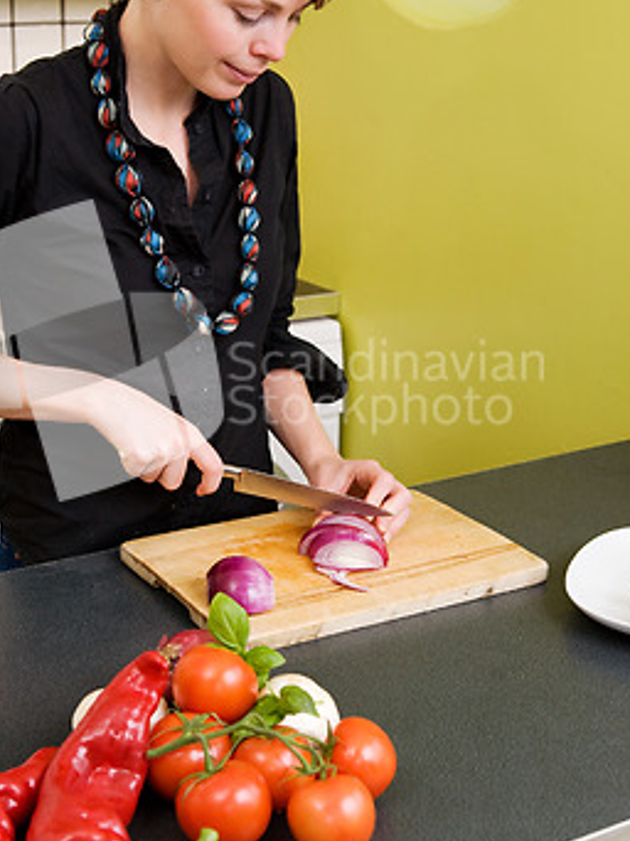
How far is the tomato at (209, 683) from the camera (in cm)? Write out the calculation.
Edge pixels: (171, 683), (258, 683)
True size ≈ 6.2 cm
Size in pixels = 258 − 171 = 87 px
Focal length ≈ 1310 px
Depth = focal length × true size / size in pixels = 1310 × 6.2 / 87 = 93.4 cm
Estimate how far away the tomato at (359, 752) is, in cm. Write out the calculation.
Edge pixels: (333, 732), (396, 774)
True size ≈ 5.1 cm
Size in pixels = √((396 − 333)² + (774 − 732)²) = 76 px
Depth = focal length × true size / size in pixels = 1310 × 5.1 / 76 = 87.9 cm
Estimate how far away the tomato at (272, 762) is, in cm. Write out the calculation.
Edge pixels: (237, 746), (286, 806)
True size ≈ 5.2 cm
Size in pixels = √((286 − 237)² + (806 − 746)²) = 77 px
Depth = focal length × true size / size in pixels = 1310 × 5.2 / 77 = 88.5 cm
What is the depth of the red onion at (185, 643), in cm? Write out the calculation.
Edge pixels: (164, 657), (206, 630)
True size ≈ 3.9 cm
Size in pixels = √((206 − 164)² + (657 − 630)²) = 50 px
Depth = focal length × true size / size in pixels = 1310 × 3.9 / 50 = 102.2 cm
